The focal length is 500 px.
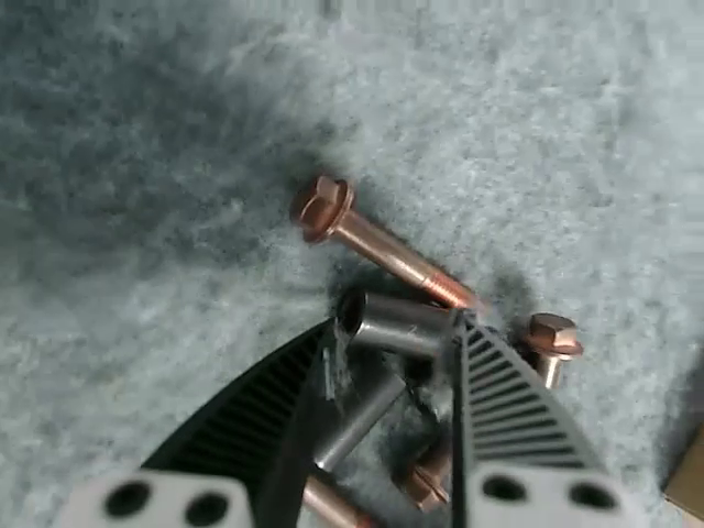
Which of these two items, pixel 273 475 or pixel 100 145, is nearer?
pixel 273 475

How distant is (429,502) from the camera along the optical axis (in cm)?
15.3

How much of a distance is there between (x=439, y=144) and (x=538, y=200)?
44 millimetres

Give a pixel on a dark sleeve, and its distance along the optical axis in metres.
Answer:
[403, 325], 0.142 metres

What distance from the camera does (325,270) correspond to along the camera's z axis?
14.7 centimetres

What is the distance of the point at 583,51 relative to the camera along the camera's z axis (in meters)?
0.178

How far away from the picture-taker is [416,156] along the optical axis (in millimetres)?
156

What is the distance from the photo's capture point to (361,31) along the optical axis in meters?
0.146

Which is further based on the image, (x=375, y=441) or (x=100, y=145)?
(x=375, y=441)

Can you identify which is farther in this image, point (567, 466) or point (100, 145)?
point (100, 145)

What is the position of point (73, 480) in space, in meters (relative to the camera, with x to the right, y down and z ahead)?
(-0.071, 0.055, 0.127)

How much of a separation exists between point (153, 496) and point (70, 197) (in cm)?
8.1

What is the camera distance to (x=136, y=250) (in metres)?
0.127

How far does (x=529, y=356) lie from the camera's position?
16.9 cm

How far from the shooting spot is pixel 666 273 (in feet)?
0.666

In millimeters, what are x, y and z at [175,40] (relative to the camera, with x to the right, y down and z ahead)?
(-45, -57, 127)

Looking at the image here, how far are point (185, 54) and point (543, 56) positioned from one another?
0.390 ft

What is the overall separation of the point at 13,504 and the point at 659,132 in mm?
245
